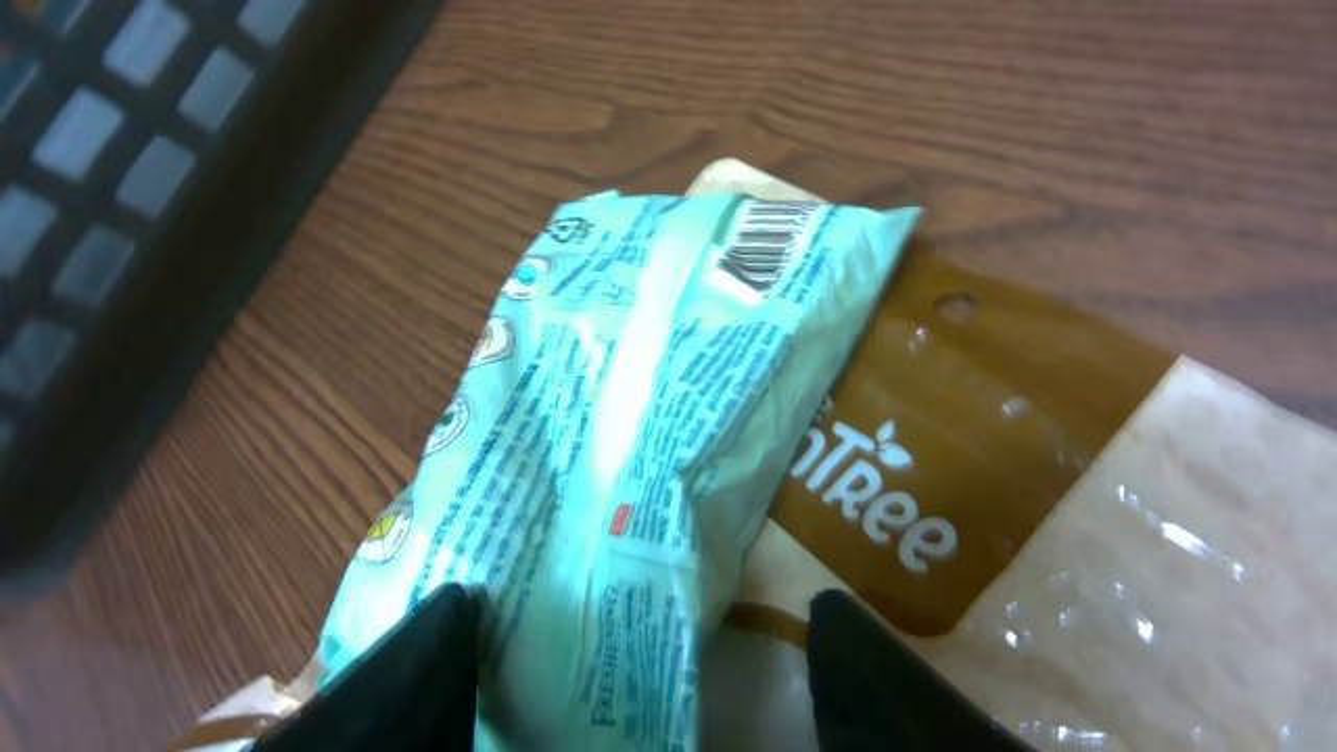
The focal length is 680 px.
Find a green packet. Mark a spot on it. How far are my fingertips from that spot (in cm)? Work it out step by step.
Where the fingertips would meet: at (661, 621), depth ~ 9.5 cm
Green packet: at (684, 303), depth ~ 11.9 cm
Ahead = object depth - fingertip depth = 11.9 - 9.5 = 2.4 cm
Right of the fingertips ~ 0.4 cm
Down from the fingertips ~ -4.7 cm
Total distance = sqrt(ahead**2 + right**2 + down**2) = sqrt(2.4**2 + 0.4**2 + (-4.7)**2) = 5.3 cm
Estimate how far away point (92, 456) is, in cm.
25.9
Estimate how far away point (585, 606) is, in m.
0.10
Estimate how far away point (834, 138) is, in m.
0.17
